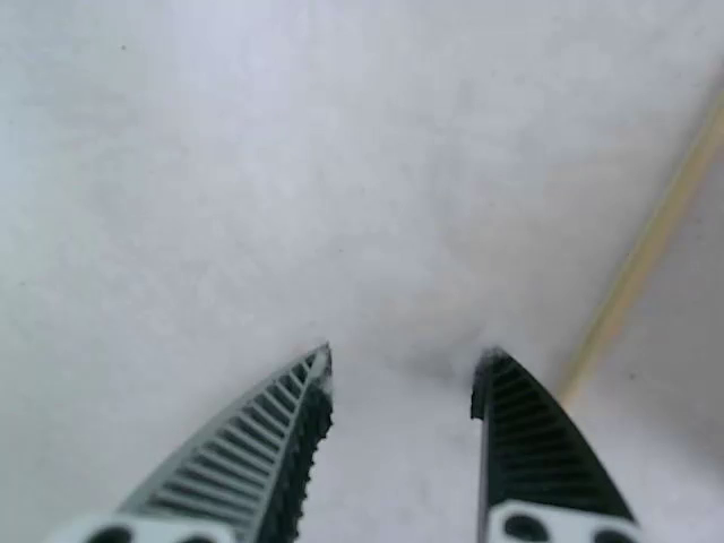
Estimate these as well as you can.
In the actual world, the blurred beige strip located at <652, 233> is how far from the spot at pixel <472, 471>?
approximately 7.2 cm
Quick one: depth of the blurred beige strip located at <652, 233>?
approximately 11.7 cm
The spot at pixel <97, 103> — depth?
approximately 12.2 cm
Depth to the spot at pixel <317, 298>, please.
approximately 12.7 cm
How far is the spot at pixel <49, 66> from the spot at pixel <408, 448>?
approximately 12.8 cm
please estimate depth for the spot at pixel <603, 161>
approximately 11.6 cm
